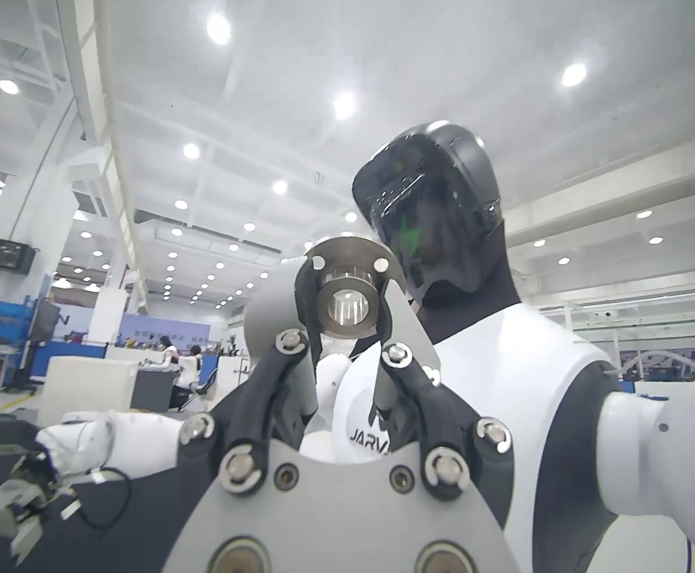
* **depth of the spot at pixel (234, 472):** 6 cm
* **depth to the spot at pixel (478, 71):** 393 cm
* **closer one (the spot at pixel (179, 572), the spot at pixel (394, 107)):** the spot at pixel (179, 572)
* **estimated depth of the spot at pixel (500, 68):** 386 cm
